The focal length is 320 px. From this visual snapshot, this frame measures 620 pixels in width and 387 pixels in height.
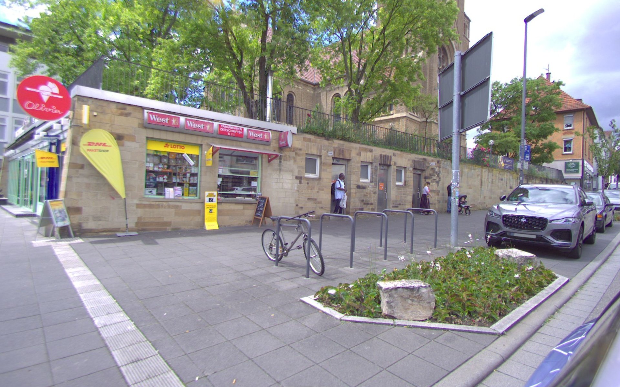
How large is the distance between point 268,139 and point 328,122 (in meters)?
2.76

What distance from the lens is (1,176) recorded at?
20.5 meters

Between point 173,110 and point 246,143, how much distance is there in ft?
7.96

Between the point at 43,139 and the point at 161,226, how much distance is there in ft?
19.3

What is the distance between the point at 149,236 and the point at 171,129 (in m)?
3.10

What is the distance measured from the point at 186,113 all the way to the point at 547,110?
43.2 metres

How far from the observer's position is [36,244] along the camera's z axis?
6.86 m

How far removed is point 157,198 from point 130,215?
807 mm

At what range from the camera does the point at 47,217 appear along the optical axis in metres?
7.61

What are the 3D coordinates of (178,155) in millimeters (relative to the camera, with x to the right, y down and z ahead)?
(-3846, -997, 9706)

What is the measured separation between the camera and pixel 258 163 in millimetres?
11326

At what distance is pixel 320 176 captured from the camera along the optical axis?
12.6 metres

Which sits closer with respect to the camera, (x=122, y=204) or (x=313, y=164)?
(x=122, y=204)

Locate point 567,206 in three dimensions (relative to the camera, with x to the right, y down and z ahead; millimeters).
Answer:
(5912, 372, 7236)

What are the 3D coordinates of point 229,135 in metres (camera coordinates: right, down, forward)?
(-2.44, -1.67, 10.28)

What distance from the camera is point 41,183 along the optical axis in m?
12.8

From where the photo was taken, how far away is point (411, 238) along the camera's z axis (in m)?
8.88

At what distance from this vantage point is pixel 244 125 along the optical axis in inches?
416

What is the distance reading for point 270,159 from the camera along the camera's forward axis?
440 inches

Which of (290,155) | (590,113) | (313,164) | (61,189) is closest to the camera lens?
(61,189)

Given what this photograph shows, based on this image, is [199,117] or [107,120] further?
[199,117]

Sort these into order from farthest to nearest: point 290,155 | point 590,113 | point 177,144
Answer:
point 590,113, point 290,155, point 177,144

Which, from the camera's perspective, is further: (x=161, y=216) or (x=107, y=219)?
(x=161, y=216)
